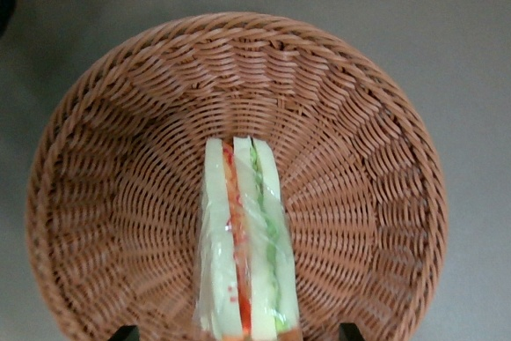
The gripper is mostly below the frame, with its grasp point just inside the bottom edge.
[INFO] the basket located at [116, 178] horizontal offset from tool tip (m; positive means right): -0.116
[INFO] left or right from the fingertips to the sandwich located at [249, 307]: left
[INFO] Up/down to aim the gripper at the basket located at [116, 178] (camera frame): up
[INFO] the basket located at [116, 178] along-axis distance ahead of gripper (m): 0.111
